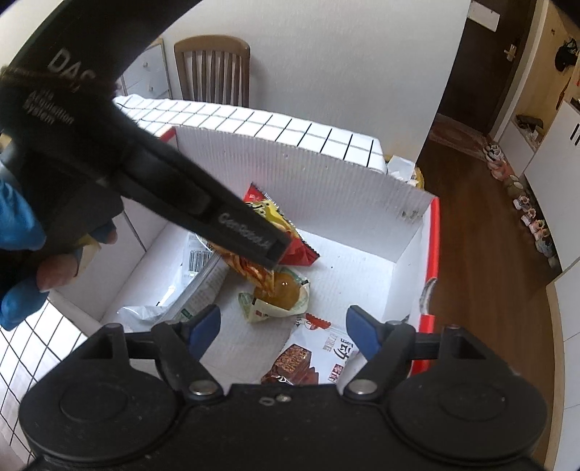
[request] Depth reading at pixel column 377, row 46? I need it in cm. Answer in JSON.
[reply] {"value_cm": 77.1}
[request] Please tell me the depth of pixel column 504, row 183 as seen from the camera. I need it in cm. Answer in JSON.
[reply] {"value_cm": 162.8}
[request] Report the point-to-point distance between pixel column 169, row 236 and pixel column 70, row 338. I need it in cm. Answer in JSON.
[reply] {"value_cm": 17.4}
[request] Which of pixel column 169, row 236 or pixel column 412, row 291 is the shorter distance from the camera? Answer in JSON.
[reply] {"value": "pixel column 412, row 291"}
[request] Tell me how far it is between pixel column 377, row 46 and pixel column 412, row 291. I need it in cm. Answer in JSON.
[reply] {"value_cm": 101.5}
